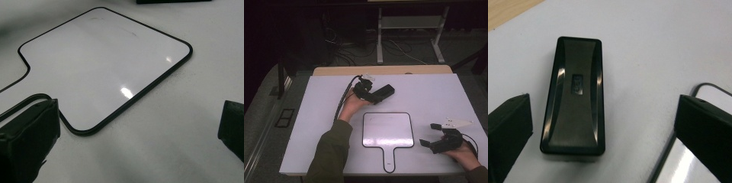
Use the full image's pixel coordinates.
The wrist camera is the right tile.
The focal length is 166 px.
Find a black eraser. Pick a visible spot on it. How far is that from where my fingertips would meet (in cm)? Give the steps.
Where the fingertips would meet: pixel (602, 102), depth ≈ 11.4 cm
Black eraser: pixel (574, 94), depth ≈ 14.6 cm
Forward = object depth - fingertip depth = 14.6 - 11.4 = 3.2 cm
Right of the fingertips ≈ -2.2 cm
Down from the fingertips ≈ -0.5 cm
Distance = √(forward² + right² + down²) = √(3.2² + (-2.2)² + (-0.5)²) = 3.9 cm
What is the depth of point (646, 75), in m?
0.20
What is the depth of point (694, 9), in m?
0.29
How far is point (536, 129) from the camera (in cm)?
15.6
